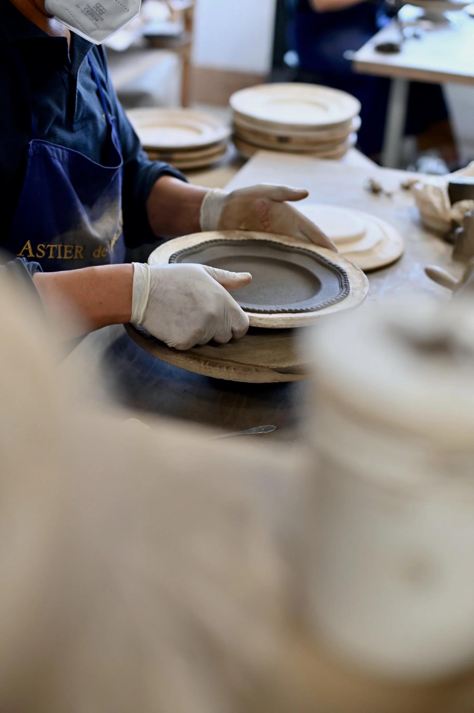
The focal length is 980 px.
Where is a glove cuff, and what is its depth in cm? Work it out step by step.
Location: (139, 291)
Opposite edges: (137, 324), (142, 262)
Apparent size = √((142 − 137)² + (324 − 262)²) = 62 px
Real size ≈ 7.5 cm
Distance from the camera = focal length × real size ÷ apparent size = 980 × 7.5 ÷ 62 = 118.5 cm
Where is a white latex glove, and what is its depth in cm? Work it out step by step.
Location: (260, 213)
Opposite edges: (203, 203), (331, 240)
Apparent size = √((331 − 203)² + (240 − 203)²) = 133 px
Real size ≈ 20.0 cm
Distance from the camera = focal length × real size ÷ apparent size = 980 × 20.0 ÷ 133 = 147.4 cm
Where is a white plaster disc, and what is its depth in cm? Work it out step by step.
Location: (336, 222)
Opposite edges: (296, 205), (365, 234)
Apparent size = √((365 − 296)² + (234 − 205)²) = 75 px
Real size ≈ 11.7 cm
Distance from the camera = focal length × real size ÷ apparent size = 980 × 11.7 ÷ 75 = 152.9 cm
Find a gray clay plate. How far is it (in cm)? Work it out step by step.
Location: (273, 274)
Opposite edges: (179, 250), (348, 293)
Apparent size = √((348 − 179)² + (293 − 250)²) = 174 px
Real size ≈ 23.6 cm
Distance from the camera = focal length × real size ÷ apparent size = 980 × 23.6 ÷ 174 = 132.9 cm
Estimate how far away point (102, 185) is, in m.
1.386
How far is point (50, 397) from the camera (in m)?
0.883
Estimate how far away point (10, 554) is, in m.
0.867
